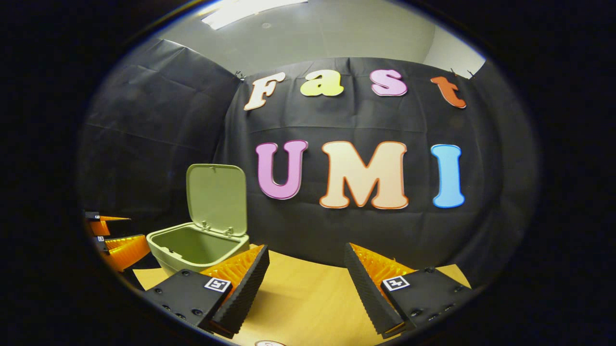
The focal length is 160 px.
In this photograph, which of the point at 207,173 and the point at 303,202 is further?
the point at 303,202

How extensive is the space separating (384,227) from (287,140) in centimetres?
60.2

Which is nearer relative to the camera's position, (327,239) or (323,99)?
(327,239)

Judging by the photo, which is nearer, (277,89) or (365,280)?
(365,280)

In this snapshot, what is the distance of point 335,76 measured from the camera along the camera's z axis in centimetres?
69.4

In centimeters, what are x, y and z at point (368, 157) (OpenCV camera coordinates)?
(23.9, -8.6, 57.0)

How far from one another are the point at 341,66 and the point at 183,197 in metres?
1.27

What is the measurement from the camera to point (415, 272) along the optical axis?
0.07m

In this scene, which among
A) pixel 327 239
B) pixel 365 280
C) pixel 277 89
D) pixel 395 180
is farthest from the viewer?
pixel 277 89

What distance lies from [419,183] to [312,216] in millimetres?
464

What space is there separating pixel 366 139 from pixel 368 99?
262 millimetres

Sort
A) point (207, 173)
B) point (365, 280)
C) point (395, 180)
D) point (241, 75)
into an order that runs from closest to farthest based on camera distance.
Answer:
point (365, 280) → point (207, 173) → point (395, 180) → point (241, 75)

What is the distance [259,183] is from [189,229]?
43.9cm

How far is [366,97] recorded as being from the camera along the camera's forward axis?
619 millimetres

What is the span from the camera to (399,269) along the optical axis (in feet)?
0.27

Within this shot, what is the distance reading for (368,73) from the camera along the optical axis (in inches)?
24.70

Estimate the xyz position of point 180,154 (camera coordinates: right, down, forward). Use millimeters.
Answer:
(-687, -141, 603)

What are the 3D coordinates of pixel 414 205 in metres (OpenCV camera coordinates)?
(0.405, 0.123, 0.474)

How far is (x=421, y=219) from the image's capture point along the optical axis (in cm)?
45.1

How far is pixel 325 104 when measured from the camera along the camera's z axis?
2.214 ft

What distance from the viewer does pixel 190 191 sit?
0.33m

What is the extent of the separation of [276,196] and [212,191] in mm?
358

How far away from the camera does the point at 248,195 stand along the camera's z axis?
2.411 feet
